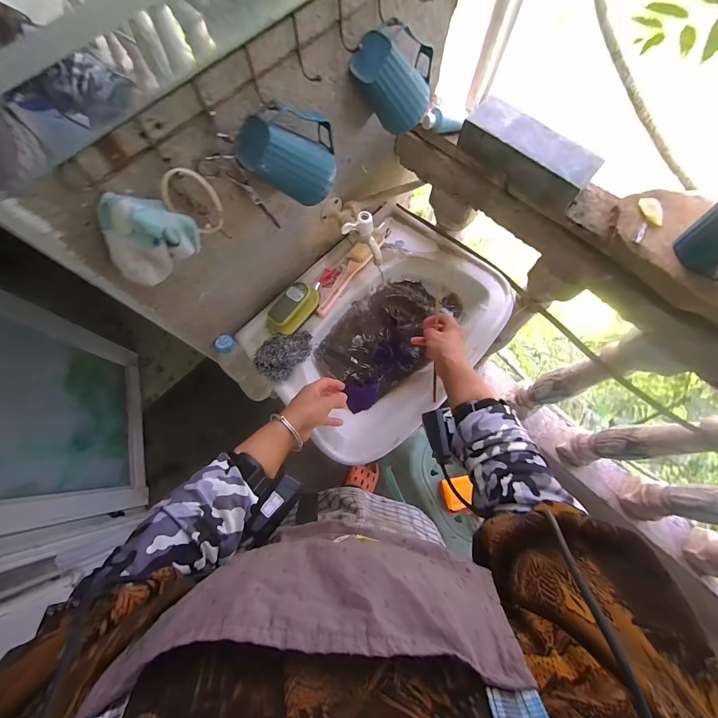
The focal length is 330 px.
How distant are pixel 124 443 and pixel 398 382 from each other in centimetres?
106.9

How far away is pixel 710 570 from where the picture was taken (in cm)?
83.2

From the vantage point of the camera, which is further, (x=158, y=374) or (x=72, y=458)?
(x=158, y=374)

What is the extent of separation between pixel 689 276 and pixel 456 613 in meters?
0.489

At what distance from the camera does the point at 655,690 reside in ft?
0.535

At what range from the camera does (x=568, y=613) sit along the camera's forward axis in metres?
0.201

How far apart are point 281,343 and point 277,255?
153mm

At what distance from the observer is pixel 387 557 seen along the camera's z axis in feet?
0.754

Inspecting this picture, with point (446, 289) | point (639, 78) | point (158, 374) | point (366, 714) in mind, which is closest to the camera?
point (366, 714)

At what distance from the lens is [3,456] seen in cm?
75.9

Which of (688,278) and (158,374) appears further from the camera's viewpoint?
(158,374)

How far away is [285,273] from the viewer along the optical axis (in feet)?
2.082

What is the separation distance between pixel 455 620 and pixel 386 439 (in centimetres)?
37.8

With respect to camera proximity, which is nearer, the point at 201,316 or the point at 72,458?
the point at 201,316

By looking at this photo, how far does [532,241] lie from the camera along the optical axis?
54.8 centimetres

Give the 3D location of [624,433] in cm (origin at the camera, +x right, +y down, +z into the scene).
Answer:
(63.8, 17.8, 78.9)

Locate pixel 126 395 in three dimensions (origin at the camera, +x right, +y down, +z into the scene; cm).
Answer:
(-91.2, 14.4, 128.5)

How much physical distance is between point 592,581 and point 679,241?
0.418 m

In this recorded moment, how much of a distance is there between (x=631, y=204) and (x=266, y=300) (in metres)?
0.594

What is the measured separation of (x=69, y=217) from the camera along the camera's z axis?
0.980ft

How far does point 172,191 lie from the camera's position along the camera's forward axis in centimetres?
34.2

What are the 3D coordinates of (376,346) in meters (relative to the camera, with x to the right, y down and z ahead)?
(0.037, -0.026, 0.676)

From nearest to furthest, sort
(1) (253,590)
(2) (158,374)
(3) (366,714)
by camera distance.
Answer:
(3) (366,714) → (1) (253,590) → (2) (158,374)
